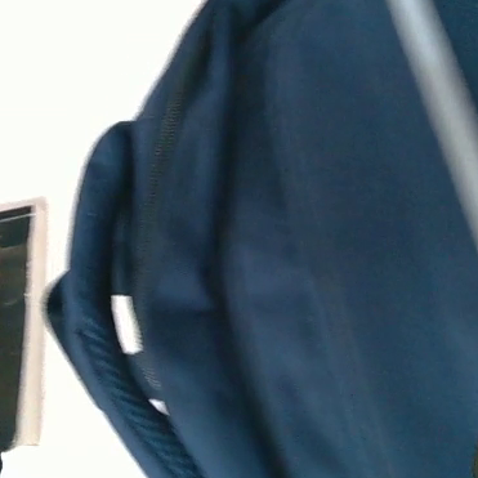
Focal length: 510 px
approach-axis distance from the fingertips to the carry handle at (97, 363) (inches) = 3.7
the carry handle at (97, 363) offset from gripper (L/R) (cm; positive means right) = -5.6
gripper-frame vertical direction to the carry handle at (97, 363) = down
